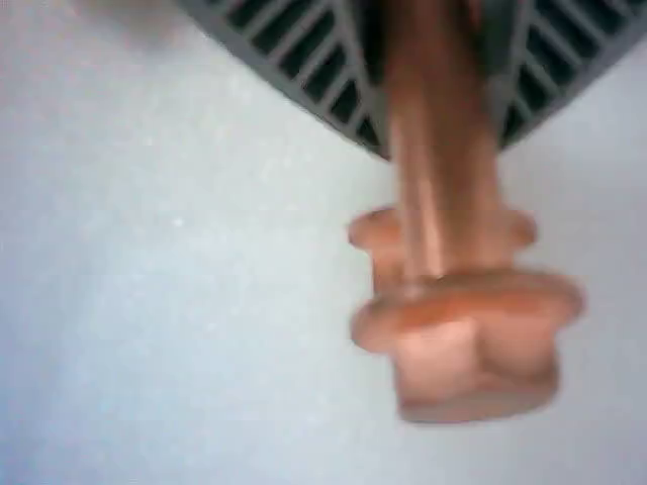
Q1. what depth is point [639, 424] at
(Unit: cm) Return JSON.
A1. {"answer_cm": 15.5}

